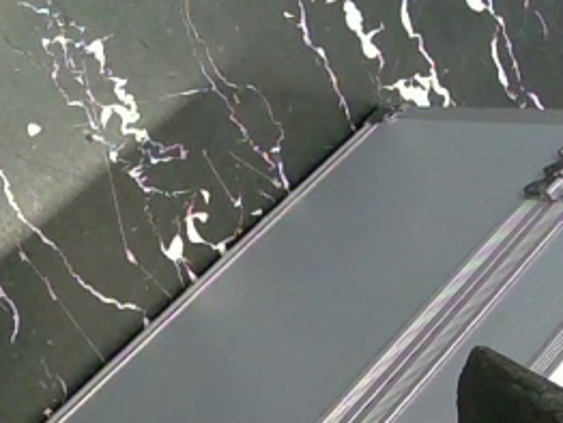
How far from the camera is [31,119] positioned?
287 mm

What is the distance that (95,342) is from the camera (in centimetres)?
31.2

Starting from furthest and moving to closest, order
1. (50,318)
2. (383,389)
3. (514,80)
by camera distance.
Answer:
1. (514,80)
2. (50,318)
3. (383,389)

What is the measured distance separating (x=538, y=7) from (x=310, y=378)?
0.878ft

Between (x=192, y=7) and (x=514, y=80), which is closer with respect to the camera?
(x=192, y=7)

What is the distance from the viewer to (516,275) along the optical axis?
254 millimetres

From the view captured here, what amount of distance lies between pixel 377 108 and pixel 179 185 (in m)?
0.106

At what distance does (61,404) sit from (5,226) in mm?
72

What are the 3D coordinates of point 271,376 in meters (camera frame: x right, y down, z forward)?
(-0.003, 0.053, 0.270)

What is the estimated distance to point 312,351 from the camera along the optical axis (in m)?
0.272

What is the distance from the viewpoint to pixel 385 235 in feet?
1.007

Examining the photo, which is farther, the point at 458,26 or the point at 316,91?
the point at 458,26

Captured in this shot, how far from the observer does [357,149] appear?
0.367 metres

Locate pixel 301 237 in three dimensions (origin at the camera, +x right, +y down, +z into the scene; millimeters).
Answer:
(8, 10, 331)

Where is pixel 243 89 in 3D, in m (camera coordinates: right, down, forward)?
(-0.015, -0.049, 0.339)

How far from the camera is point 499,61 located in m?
0.431

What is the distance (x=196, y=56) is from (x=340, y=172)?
0.079 m

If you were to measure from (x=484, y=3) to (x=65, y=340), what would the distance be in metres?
0.257

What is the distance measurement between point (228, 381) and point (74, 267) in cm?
7.3

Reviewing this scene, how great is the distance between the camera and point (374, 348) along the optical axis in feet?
0.854

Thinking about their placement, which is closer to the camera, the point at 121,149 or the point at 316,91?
the point at 121,149

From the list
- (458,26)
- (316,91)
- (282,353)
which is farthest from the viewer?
(458,26)

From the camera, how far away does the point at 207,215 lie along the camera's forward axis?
336 millimetres
